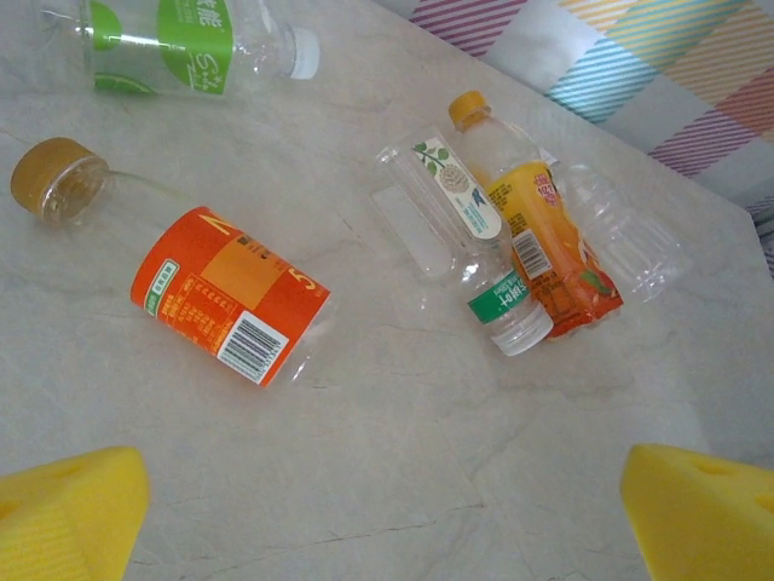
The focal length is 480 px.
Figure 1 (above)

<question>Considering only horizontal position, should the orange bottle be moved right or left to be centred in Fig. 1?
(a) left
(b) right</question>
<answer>b</answer>
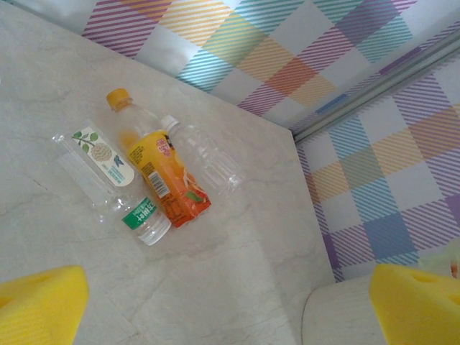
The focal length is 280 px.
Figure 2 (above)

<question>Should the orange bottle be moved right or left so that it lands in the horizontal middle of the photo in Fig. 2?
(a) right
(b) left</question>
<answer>a</answer>
